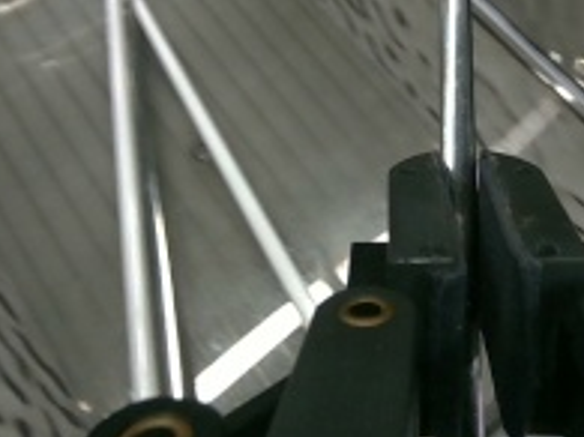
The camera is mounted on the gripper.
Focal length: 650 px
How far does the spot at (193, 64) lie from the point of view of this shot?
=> 25.8 centimeters.
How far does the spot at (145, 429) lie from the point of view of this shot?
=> 6.2 centimeters.
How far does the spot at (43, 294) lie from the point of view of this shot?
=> 23.2 centimeters.
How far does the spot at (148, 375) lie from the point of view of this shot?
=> 21.6 centimeters.
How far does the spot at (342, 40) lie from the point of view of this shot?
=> 25.4 centimeters.
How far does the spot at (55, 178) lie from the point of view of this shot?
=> 24.7 centimeters.
